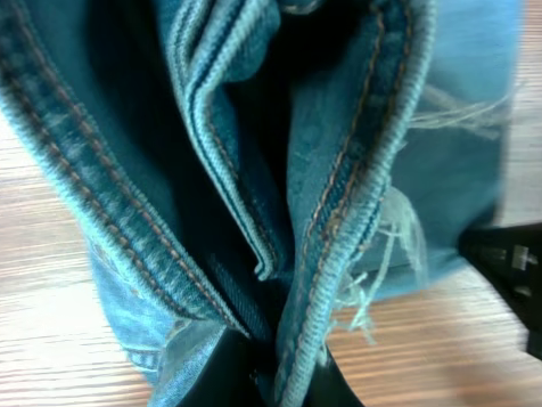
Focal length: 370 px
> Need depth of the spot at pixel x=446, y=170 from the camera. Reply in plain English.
Close to 0.255 meters.
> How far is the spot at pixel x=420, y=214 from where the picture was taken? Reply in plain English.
Estimated at 0.263 meters.
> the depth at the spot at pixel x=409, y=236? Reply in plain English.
It's roughly 0.266 meters from the lens.
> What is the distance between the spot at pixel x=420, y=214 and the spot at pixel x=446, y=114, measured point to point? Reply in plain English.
Somewhere around 0.071 meters.
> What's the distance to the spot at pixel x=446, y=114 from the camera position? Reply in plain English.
0.244 meters from the camera.
